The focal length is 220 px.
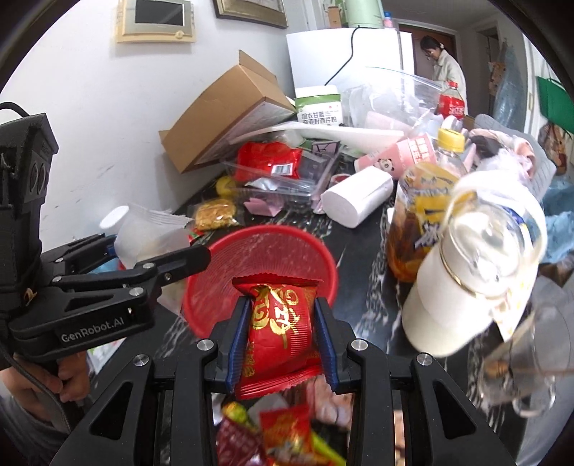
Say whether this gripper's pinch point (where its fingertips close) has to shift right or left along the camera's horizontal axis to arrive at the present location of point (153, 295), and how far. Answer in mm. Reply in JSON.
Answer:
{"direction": "left", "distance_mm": 64}

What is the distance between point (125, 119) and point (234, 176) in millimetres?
287

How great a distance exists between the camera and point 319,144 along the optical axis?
18.56 inches

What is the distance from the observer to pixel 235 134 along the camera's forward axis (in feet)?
1.302

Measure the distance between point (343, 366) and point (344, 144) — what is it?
526 millimetres

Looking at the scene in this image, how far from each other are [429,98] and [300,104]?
13.18 inches

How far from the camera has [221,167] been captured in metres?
0.641

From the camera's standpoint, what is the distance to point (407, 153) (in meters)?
0.348

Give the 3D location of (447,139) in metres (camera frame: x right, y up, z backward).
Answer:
(0.160, 0.103, -0.152)

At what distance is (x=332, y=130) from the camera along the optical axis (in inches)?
13.65

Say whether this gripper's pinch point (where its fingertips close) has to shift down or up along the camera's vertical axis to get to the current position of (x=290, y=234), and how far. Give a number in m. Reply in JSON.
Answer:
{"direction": "up", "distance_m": 0.050}

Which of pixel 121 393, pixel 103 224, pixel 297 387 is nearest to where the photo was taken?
pixel 121 393

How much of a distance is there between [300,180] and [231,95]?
0.199 m

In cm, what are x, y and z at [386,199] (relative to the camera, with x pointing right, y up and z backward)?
(21.4, 9.3, -41.1)

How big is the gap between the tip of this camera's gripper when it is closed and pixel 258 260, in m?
0.190

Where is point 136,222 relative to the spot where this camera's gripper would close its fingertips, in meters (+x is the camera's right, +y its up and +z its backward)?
(-0.112, 0.054, -0.011)

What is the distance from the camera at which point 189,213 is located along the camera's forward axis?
1.431 feet

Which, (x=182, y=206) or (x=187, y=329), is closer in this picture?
(x=187, y=329)

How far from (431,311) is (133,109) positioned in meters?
0.597

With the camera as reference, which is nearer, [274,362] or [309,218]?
[274,362]

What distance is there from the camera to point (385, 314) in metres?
0.243

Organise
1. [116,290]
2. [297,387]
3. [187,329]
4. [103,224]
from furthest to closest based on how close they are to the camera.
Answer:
1. [103,224]
2. [187,329]
3. [297,387]
4. [116,290]

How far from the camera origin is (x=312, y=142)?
50.1 centimetres

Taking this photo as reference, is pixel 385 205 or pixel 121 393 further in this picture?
pixel 385 205

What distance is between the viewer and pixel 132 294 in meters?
0.078

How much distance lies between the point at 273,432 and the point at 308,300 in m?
0.127

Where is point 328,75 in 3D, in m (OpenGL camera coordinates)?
(0.181, 0.672, -0.675)
